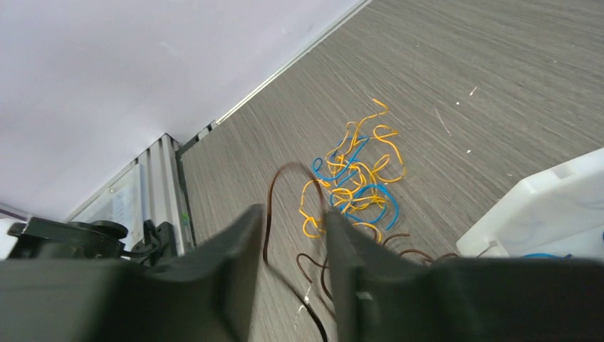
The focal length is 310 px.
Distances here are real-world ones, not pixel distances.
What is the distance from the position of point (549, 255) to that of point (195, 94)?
0.519 meters

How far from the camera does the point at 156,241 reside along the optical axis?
0.390 meters

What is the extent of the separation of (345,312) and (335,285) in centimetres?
2.1

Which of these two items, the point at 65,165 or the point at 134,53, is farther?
the point at 65,165

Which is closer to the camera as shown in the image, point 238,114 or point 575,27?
point 575,27

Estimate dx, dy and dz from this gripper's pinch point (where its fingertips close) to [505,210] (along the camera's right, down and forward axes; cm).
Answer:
(11.4, 0.1, 1.4)

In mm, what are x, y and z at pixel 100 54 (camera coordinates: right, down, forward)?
(-290, -176, 447)

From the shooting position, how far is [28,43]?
40.9cm

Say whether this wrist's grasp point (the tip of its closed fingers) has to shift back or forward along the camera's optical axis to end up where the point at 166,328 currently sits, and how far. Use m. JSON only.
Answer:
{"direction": "back", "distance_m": 0.100}

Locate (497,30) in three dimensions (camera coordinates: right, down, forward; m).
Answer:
(0.200, -0.145, 0.307)

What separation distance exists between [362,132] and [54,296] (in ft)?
1.037

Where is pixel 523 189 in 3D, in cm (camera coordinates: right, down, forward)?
(11.3, 0.8, 15.3)

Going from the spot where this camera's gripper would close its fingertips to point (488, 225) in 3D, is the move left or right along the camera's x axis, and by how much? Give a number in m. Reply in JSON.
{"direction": "right", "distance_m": 0.111}

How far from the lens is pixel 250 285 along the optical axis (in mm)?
109

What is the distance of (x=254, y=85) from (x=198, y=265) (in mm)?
526

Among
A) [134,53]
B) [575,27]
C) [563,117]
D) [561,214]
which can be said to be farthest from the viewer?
[134,53]

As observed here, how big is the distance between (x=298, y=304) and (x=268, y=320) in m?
0.032

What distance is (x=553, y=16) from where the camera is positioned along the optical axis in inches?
11.09

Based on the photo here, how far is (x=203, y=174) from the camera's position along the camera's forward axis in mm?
437

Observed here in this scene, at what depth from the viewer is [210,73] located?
0.524 m

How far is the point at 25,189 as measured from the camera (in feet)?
1.731

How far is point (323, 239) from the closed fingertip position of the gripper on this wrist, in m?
0.144

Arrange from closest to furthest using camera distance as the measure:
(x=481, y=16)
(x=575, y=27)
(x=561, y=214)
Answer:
1. (x=561, y=214)
2. (x=575, y=27)
3. (x=481, y=16)

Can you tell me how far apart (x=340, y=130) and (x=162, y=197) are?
0.285 metres

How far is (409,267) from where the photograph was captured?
7.2 centimetres

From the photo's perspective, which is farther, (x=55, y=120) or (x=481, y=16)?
(x=55, y=120)

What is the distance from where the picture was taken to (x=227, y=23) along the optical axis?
1.592 feet
